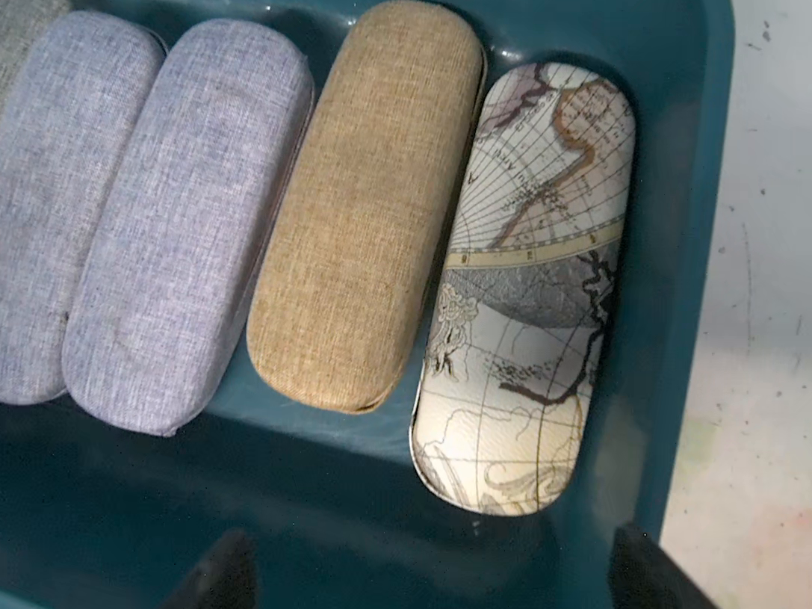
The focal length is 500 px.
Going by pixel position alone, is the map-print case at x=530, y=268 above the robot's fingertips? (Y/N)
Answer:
Y.
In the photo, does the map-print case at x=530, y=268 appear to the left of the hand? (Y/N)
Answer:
N.
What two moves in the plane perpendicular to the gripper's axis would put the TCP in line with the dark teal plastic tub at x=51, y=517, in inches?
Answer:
Go 5.3 in left and 3.0 in down.
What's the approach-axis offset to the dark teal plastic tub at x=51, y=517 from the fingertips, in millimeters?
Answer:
62 mm.
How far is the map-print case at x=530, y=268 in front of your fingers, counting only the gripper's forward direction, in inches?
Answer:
Around 3.8 in forward.
